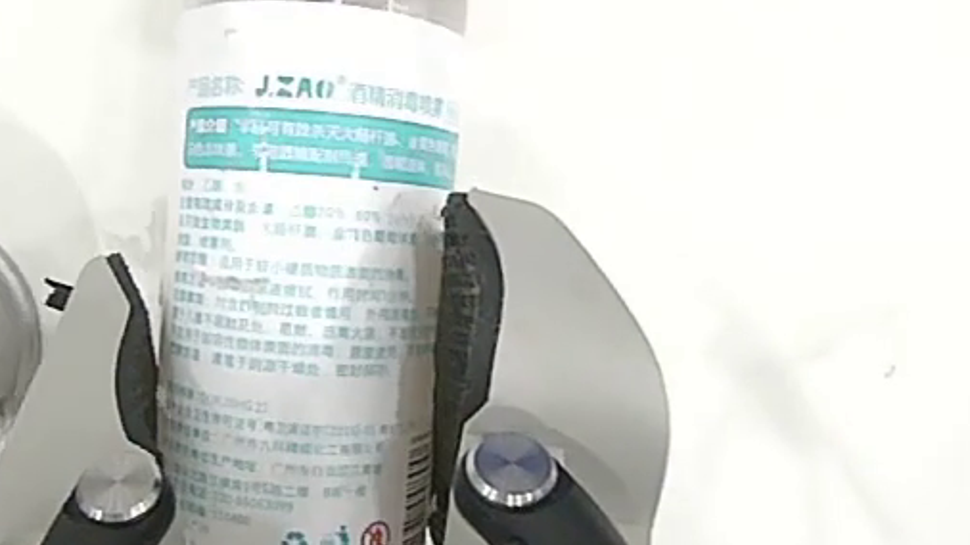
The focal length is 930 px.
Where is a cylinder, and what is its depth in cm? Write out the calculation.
Location: (315, 58)
Edge pixels: (162, 318), (434, 332)
Size in the image = sqrt((434 - 162)^2 + (332 - 318)^2) = 272 px
Real size: about 3.4 cm
Depth = focal length * real size / size in the image = 930 * 3.4 / 272 = 11.6 cm
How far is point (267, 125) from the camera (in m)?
0.114
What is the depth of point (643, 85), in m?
0.153
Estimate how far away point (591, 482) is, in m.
0.092
